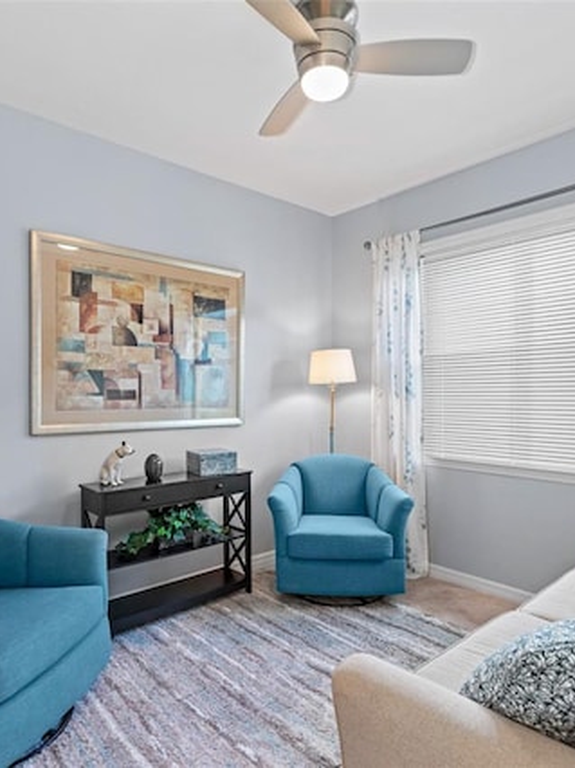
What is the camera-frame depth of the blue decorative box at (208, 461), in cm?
324.3
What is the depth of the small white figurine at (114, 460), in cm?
289.1
